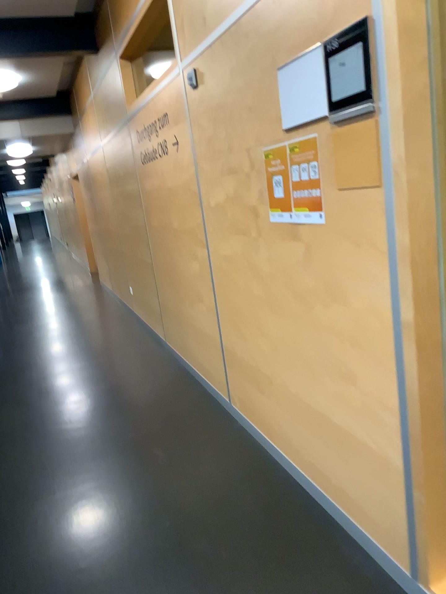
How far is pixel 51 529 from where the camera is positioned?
2.24m

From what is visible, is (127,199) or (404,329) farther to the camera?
(127,199)

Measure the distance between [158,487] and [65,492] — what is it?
19.3 inches

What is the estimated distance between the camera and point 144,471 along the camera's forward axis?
261 cm

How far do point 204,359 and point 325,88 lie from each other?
7.42ft

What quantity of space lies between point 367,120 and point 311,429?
1296 mm

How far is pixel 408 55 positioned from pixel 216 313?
1954mm

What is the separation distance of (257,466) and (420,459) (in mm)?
1202

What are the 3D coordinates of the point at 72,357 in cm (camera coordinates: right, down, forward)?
(-144, 64, 474)

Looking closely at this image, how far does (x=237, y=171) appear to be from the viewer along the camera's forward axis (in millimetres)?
2275

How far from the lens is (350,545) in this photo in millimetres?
1893

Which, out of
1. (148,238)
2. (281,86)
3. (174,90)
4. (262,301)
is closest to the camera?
(281,86)

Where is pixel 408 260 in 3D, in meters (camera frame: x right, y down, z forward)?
(0.51, -0.08, 1.35)

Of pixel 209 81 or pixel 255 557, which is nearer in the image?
pixel 255 557

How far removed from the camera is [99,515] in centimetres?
229

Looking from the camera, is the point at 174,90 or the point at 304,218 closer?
the point at 304,218

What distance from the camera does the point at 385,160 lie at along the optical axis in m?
1.31

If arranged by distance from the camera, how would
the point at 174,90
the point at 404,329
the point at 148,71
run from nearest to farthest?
the point at 404,329, the point at 174,90, the point at 148,71

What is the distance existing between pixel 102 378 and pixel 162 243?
1.24m

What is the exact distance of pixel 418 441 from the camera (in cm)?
146

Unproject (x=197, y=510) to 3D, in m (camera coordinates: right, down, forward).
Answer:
(-0.11, 1.00, 2.23)

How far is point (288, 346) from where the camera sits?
2.16m

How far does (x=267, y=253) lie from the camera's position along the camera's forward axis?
217cm
